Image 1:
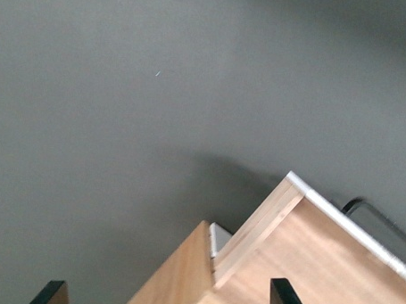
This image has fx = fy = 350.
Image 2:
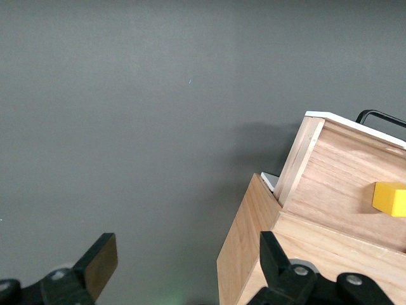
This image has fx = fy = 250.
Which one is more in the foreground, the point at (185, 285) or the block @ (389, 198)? the block @ (389, 198)
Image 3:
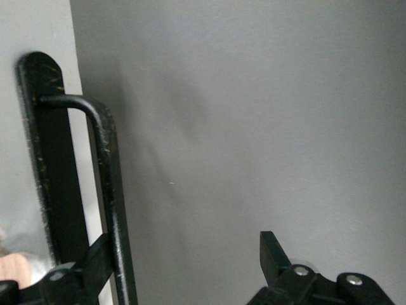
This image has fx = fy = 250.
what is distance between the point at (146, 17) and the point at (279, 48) 140 mm
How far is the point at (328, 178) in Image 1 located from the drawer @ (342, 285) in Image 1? 171 mm
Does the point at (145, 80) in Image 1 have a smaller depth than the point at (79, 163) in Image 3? no
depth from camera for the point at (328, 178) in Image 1 580 mm
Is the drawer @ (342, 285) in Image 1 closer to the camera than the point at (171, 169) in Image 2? yes
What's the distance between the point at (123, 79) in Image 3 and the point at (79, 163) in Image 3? 145 mm
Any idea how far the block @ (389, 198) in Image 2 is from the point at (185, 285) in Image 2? 523 mm
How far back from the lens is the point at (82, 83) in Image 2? 534 mm
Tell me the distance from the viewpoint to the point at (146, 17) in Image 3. 253 mm
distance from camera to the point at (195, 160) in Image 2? 575 mm
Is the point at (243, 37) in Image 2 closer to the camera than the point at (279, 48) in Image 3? no
